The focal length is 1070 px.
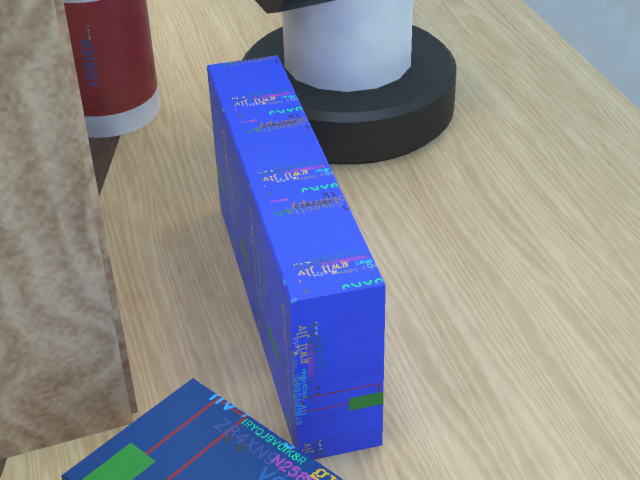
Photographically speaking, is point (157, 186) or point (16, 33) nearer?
point (16, 33)

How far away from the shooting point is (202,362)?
49.4 cm

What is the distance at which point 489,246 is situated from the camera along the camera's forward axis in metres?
0.56

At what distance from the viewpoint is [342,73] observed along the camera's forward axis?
2.006 ft

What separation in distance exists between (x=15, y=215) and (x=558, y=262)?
28.2 centimetres

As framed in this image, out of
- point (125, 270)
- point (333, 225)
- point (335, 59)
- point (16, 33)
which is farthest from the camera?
point (335, 59)

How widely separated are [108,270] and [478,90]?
34.0 centimetres

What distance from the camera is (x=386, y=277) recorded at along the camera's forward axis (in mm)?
539

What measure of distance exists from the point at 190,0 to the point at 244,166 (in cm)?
37.7

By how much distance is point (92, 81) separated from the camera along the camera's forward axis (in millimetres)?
626

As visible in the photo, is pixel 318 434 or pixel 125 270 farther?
pixel 125 270

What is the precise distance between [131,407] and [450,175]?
23.9 cm

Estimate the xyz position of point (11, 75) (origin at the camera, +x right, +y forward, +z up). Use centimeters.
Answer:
(-10.2, 35.4, 5.4)

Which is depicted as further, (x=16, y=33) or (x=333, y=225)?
(x=333, y=225)

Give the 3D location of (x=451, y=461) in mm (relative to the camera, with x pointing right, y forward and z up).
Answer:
(55, 444, -92)

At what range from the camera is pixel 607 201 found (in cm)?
58.7

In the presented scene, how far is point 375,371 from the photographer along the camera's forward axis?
1.388ft

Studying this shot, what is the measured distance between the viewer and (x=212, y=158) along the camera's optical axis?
629 millimetres

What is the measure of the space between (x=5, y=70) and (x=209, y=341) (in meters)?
0.19

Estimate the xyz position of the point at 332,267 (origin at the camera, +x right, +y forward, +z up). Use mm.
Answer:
(5, 404, -10)

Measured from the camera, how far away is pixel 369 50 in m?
0.60

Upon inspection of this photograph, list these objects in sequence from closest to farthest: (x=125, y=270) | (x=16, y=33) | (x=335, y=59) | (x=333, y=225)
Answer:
(x=16, y=33)
(x=333, y=225)
(x=125, y=270)
(x=335, y=59)

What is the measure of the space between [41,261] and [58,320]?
3.0 centimetres
